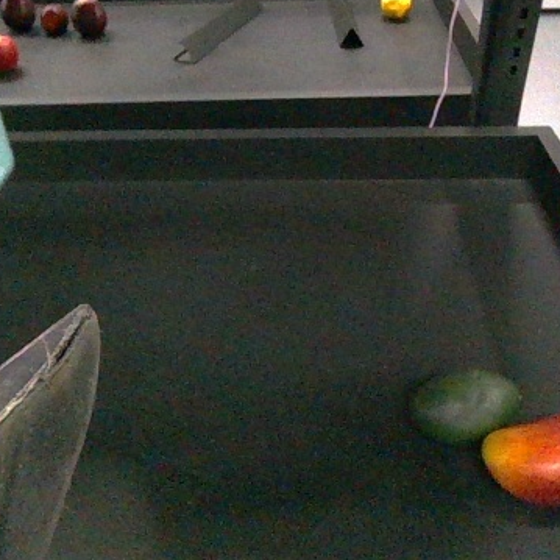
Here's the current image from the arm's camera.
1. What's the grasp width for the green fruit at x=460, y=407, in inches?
2.2 inches
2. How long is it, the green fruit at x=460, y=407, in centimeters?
9.2 centimeters
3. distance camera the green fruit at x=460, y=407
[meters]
0.504 meters
